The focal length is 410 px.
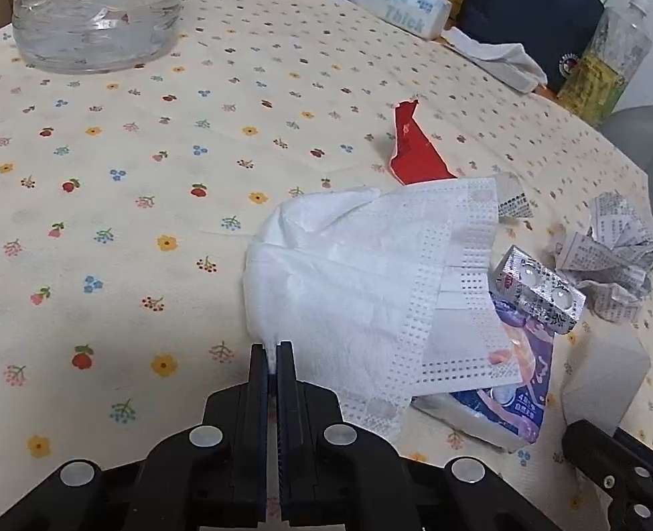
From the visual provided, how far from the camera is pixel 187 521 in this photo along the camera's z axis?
5.4 cm

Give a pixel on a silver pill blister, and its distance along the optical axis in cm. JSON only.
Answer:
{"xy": [539, 292], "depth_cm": 15.5}

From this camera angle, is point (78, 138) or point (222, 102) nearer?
point (78, 138)

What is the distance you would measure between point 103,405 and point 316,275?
0.082 metres

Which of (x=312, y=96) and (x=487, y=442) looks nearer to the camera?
(x=487, y=442)

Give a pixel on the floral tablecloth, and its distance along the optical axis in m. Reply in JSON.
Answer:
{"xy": [0, 225], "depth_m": 0.122}

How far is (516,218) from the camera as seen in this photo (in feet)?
0.786

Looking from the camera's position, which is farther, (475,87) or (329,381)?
(475,87)

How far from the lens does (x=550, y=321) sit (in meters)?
0.156

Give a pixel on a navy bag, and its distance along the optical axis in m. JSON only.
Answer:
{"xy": [529, 4], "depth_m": 0.469}

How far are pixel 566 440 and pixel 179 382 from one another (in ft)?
0.524

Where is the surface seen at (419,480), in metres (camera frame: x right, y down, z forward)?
(0.020, 0.044, 0.075)

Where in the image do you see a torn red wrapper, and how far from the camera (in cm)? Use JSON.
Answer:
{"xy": [415, 145], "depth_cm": 23.3}

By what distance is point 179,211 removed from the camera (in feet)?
0.514

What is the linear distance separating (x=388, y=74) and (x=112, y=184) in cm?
24.9

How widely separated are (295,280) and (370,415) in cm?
5.2

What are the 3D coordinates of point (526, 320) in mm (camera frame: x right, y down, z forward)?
(83, 23, 155)

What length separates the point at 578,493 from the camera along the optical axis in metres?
0.136

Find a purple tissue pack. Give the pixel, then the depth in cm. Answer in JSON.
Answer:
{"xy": [516, 393], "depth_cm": 13.0}

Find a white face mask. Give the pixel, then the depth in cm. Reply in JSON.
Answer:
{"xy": [368, 285], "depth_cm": 14.3}

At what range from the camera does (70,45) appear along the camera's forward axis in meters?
0.184

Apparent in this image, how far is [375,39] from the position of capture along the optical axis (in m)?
0.374

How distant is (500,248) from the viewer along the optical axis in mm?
214
